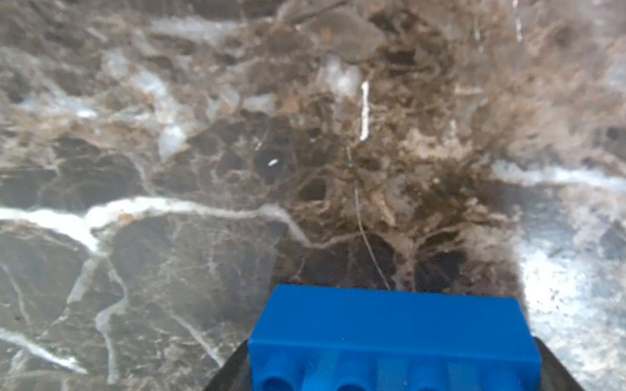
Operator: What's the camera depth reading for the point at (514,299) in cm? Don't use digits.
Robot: nine centimetres
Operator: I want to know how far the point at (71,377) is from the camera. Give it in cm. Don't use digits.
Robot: fourteen centimetres
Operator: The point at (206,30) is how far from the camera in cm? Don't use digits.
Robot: eight centimetres
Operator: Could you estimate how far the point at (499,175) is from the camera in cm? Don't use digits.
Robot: eight centimetres
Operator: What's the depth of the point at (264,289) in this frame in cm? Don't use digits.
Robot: eleven centimetres
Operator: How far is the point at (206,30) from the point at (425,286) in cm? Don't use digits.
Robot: eight centimetres
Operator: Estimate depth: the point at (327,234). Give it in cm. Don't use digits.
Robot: nine centimetres
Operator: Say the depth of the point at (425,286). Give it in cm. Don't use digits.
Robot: nine centimetres
